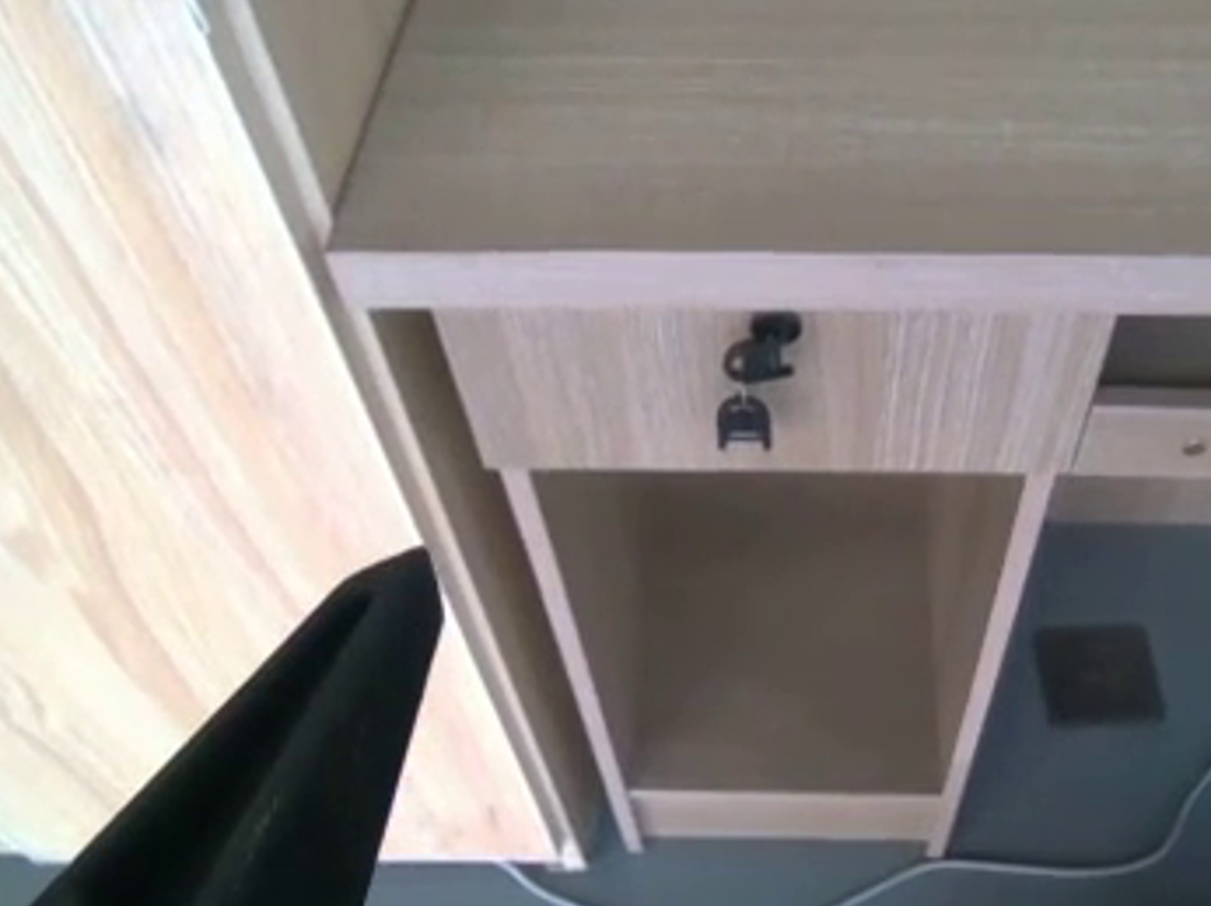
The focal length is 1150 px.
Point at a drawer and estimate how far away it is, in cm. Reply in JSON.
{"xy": [932, 393], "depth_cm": 51.8}
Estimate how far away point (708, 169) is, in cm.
46.2
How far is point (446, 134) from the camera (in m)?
0.474
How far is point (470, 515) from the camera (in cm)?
62.5
